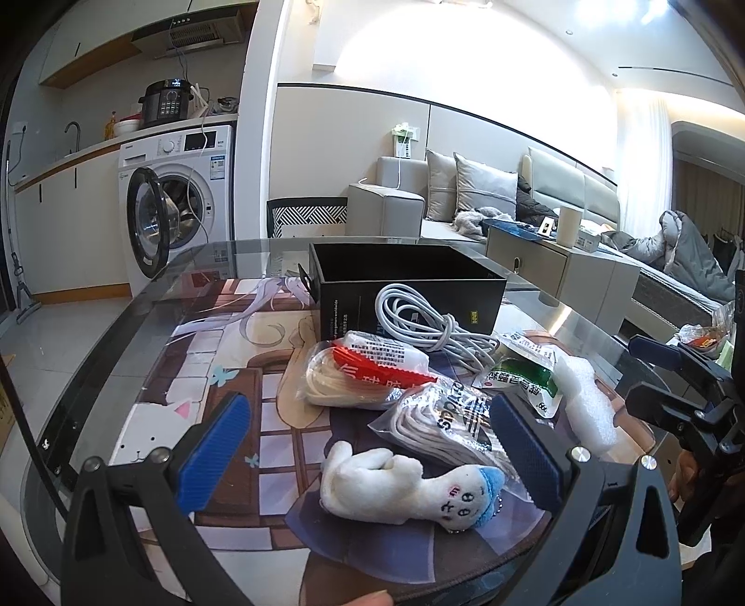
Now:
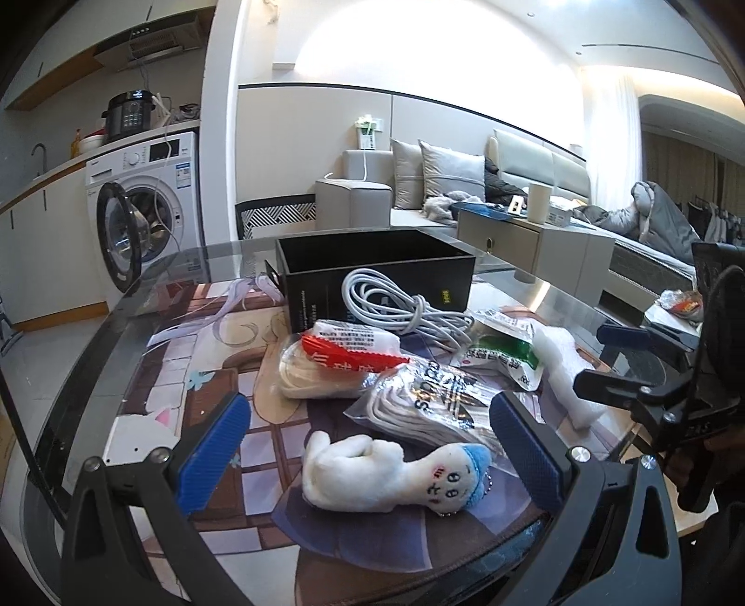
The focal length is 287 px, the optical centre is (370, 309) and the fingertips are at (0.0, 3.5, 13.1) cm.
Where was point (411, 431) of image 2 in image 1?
[431, 448]
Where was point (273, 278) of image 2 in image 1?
[305, 282]
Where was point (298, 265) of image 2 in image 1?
[333, 273]
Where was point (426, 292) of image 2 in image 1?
[456, 311]
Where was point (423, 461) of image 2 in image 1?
[441, 479]
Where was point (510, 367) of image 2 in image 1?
[530, 393]
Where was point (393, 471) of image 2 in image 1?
[410, 487]
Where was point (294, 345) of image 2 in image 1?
[322, 352]
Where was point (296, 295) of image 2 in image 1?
[329, 303]
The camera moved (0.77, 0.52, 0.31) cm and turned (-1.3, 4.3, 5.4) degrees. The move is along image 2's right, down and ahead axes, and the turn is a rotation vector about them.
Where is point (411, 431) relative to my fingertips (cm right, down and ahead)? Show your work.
In image 1: (431, 448)
Lens distortion: too large to triangulate
Estimated depth ≈ 14.6 cm
Right of the camera ≈ 2.2 cm
Down from the camera ≈ 6.6 cm
Offset = (right, down, depth) - fingertips = (2.2, 6.6, 14.6) - (0.0, 3.5, 13.1) = (2.2, 3.1, 1.5) cm
If I closed now, would that point be between the fingertips? no
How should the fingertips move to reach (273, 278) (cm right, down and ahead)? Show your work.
In image 1: (305, 282)
Lens distortion: small
Without the rotation = (305, 282) rotated by (1.3, -4.3, -5.4) degrees = (279, 282)
Shift in x = 279 - 273 = 6 px, too small to triangulate
Estimated depth ≈ 25.1 cm
Right of the camera ≈ -8.9 cm
Down from the camera ≈ -2.9 cm
Offset = (right, down, depth) - fingertips = (-8.9, -2.9, 25.1) - (0.0, 3.5, 13.1) = (-8.9, -6.4, 12.0) cm
If I closed now, would that point be between the fingertips? no
